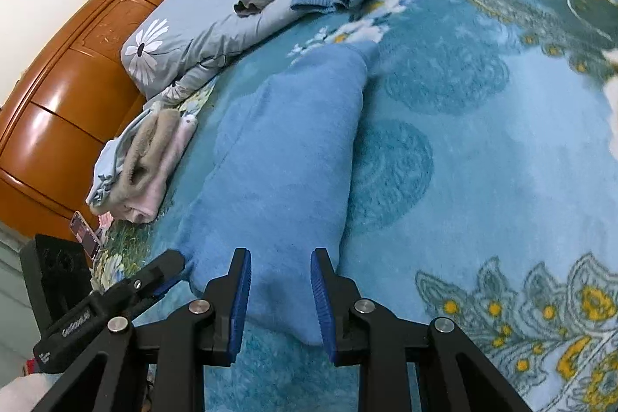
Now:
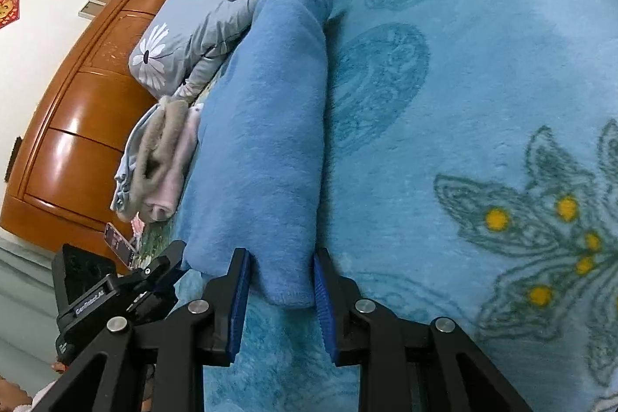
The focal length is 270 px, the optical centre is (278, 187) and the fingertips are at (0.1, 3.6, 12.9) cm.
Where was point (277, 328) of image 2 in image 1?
[278, 353]
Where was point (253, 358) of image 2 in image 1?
[252, 375]
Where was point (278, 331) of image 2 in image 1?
[279, 355]
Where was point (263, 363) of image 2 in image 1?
[263, 379]
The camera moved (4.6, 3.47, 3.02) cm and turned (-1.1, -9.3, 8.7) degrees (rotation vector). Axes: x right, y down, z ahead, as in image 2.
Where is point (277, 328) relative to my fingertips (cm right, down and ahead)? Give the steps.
Same point in image 1: (278, 353)
Lens distortion: too large to triangulate
Depth by eye ≈ 13.6 cm
Right of the camera ≈ -0.1 cm
Down from the camera ≈ 7.9 cm
Offset = (right, down, depth) - fingertips = (-0.1, 7.9, 13.6) - (0.1, 3.6, 12.9) = (-0.2, 4.3, 0.7) cm
Would closing now pinch that exact spot? no
